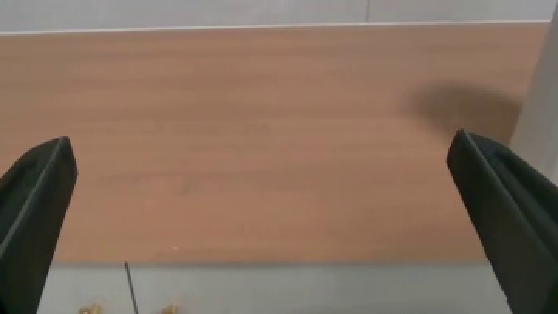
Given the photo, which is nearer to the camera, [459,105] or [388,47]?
[459,105]

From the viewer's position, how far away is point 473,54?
83.9 cm

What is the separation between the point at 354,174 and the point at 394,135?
0.327 feet

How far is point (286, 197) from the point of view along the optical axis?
1.622 feet

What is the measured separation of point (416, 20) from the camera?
0.976 metres

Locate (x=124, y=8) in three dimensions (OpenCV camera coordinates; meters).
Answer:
(-0.288, -0.276, 0.916)

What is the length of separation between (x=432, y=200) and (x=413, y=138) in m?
0.122

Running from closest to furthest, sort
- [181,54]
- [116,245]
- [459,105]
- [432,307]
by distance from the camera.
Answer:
1. [116,245]
2. [432,307]
3. [459,105]
4. [181,54]

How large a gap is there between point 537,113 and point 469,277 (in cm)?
16.5

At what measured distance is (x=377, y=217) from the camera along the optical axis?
473mm

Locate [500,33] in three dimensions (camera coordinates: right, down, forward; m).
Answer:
(0.390, -0.219, 0.940)

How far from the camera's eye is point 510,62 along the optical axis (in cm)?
82.0

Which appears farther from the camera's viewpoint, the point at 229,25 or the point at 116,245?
the point at 229,25

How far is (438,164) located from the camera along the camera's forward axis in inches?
21.61

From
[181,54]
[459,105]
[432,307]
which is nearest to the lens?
[432,307]

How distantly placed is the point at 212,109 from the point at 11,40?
495 millimetres

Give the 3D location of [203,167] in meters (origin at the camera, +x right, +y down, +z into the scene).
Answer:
(-0.083, 0.012, 0.536)

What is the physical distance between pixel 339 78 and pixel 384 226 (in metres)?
0.343

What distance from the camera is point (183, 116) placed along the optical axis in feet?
2.093

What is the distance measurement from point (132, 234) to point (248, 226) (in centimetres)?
10.5

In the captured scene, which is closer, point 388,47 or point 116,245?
point 116,245

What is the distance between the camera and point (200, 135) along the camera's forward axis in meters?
0.596

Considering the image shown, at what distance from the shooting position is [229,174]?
0.529m
